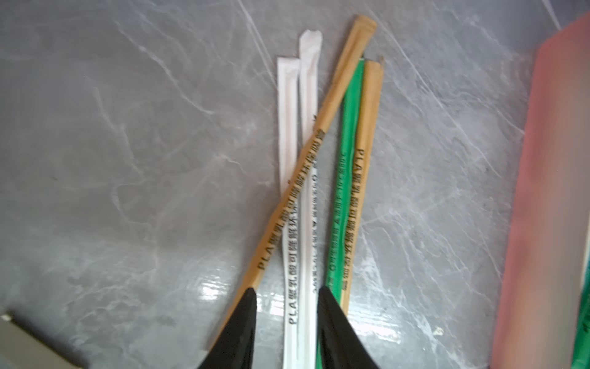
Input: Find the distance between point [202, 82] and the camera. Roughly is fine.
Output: Close to 139 millimetres.
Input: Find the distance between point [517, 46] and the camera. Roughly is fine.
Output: Close to 155 millimetres.
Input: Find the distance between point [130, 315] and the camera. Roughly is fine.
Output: Close to 134 millimetres.
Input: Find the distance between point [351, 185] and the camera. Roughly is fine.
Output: Close to 140 millimetres.
